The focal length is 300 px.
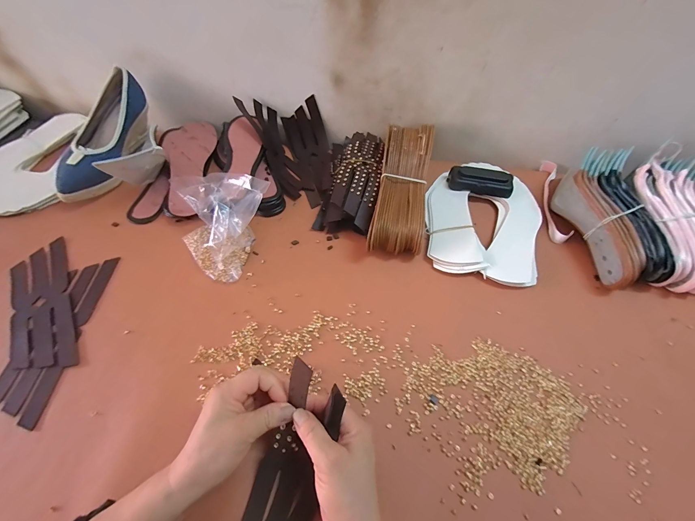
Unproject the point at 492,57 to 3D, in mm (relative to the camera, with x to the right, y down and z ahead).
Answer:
(219, -308, 453)

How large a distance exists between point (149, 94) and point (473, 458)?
761 mm

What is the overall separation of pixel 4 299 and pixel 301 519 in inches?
18.68

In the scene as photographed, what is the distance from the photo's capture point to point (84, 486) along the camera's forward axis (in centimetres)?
30.2

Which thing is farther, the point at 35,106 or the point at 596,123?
the point at 35,106

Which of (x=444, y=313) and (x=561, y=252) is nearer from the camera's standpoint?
(x=444, y=313)

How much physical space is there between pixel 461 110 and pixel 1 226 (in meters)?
0.77

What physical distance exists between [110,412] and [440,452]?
37.1cm

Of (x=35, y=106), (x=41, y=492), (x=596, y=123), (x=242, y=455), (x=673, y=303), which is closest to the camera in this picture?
(x=242, y=455)

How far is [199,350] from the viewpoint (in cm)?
37.5

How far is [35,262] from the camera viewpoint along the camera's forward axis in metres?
0.44

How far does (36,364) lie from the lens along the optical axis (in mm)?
358

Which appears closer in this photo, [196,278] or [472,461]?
[472,461]

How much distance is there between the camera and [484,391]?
35.8 cm

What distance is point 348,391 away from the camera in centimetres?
35.4

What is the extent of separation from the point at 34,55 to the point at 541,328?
38.25 inches

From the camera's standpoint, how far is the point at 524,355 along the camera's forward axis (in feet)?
1.25

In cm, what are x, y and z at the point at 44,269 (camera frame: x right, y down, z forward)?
(-43.3, 1.3, 42.7)

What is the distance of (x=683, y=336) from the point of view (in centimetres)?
39.9

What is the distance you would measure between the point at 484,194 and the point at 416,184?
0.14m

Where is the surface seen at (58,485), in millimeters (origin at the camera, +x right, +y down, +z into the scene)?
(-289, 225, 299)

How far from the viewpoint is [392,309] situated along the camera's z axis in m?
0.42

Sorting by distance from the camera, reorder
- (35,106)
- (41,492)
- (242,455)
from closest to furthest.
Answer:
(242,455) < (41,492) < (35,106)
